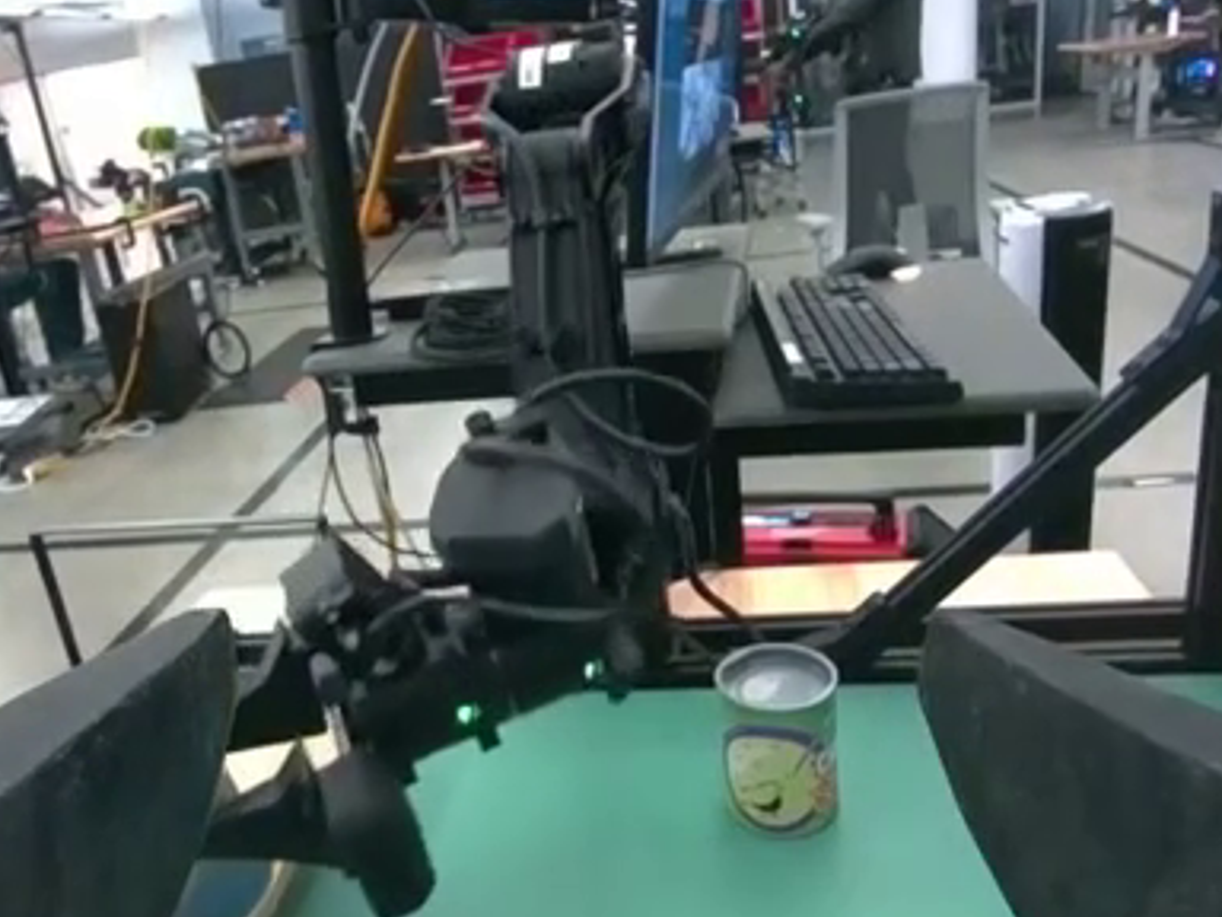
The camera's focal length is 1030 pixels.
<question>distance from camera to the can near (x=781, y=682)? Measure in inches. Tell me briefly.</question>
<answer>The distance from the camera to the can near (x=781, y=682) is 21.9 inches.</answer>
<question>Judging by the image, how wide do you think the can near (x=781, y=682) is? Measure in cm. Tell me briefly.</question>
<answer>The physical width of the can near (x=781, y=682) comes out to 5.6 centimetres.</answer>
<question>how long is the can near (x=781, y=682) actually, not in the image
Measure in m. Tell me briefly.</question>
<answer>The physical length of the can near (x=781, y=682) comes to roughly 0.100 metres.</answer>
